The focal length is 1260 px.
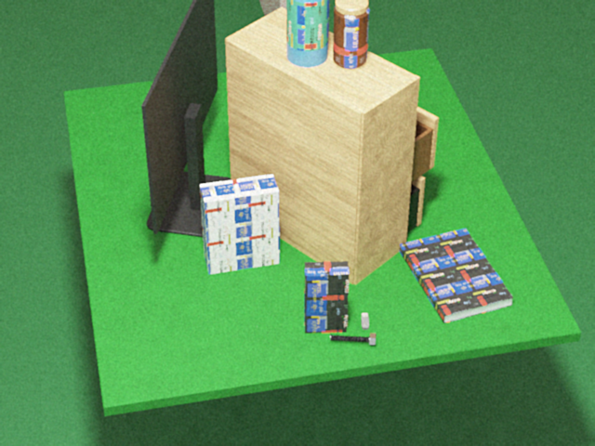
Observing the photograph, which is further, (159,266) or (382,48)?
(382,48)

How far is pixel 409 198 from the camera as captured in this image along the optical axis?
2800mm

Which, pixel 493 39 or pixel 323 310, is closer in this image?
pixel 323 310

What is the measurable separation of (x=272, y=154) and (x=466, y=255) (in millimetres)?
493

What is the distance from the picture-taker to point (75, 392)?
338.5cm

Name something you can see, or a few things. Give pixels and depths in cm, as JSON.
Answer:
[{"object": "jar", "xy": [350, 32], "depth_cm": 254.3}, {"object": "book", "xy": [456, 275], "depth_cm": 279.1}]

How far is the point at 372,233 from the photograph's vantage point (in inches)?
108.17

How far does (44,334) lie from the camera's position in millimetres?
3544

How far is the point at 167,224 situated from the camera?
293.5 cm

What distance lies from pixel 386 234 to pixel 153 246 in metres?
0.536

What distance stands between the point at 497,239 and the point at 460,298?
24.6cm

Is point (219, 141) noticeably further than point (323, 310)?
Yes

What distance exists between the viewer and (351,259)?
9.047ft

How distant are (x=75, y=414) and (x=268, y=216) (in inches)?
36.79

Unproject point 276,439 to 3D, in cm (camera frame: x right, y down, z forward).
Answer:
(-5.4, 56.1, 326.9)

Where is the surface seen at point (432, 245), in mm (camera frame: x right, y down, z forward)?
(307, 52, 2864)

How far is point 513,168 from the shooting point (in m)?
4.113

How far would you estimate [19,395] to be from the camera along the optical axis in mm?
3376
